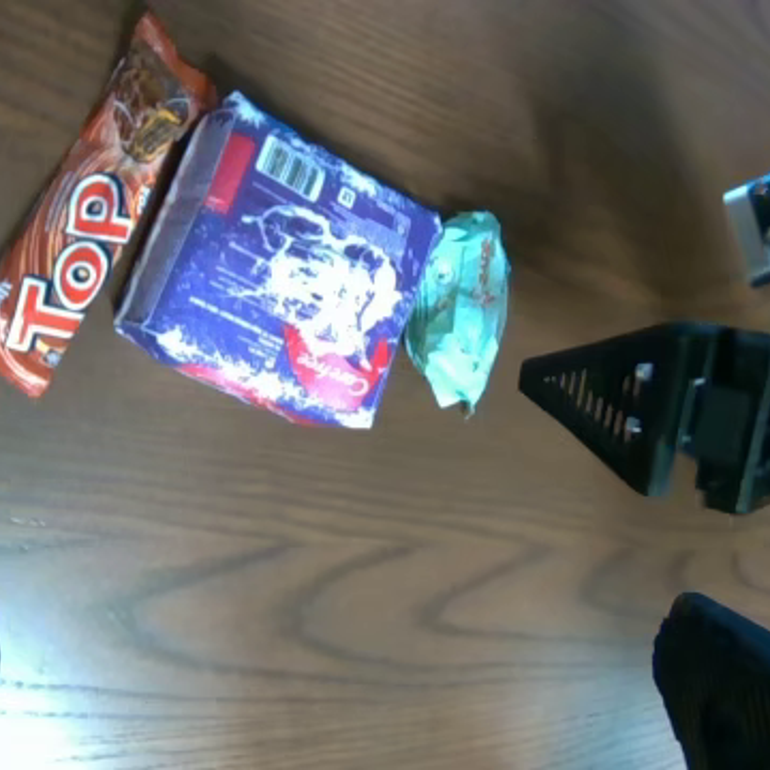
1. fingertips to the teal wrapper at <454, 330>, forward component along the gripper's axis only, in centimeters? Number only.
28.6
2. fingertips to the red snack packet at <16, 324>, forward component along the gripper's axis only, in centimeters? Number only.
21.1
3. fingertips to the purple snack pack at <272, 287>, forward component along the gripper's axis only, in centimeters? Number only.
23.3
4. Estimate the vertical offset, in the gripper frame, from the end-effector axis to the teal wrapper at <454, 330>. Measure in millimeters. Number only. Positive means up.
-69
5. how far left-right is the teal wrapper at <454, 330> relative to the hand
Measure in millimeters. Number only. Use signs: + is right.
71
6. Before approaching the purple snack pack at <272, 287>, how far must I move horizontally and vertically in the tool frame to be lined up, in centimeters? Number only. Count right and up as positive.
(-2.3, -2.7)
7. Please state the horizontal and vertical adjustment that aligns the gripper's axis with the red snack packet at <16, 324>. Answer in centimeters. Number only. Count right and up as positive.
(-13.4, -3.6)
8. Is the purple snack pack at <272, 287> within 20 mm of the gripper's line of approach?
No
